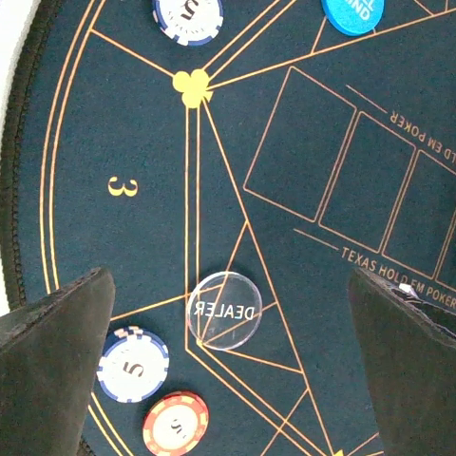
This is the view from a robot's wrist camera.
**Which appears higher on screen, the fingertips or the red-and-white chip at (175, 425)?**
the fingertips

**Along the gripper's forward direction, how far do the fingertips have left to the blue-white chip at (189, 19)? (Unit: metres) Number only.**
0.158

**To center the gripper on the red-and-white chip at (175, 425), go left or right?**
left

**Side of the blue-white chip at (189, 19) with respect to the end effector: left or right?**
left

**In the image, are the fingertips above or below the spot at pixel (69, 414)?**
above

